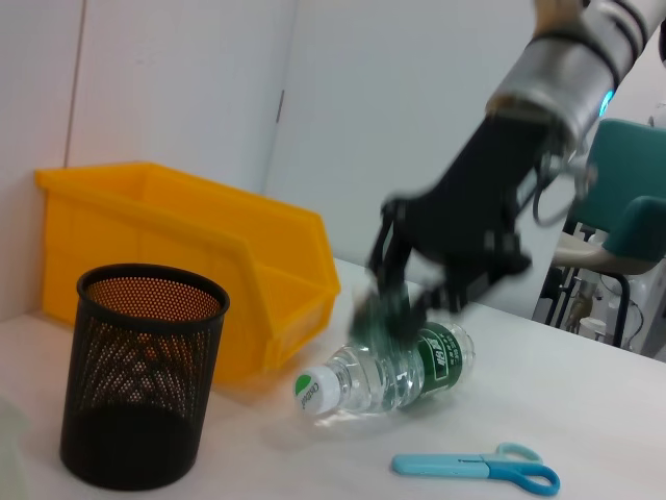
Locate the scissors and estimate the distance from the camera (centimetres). (479,465), 43cm
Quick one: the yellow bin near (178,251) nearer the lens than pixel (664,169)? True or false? True.
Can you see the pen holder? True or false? True.
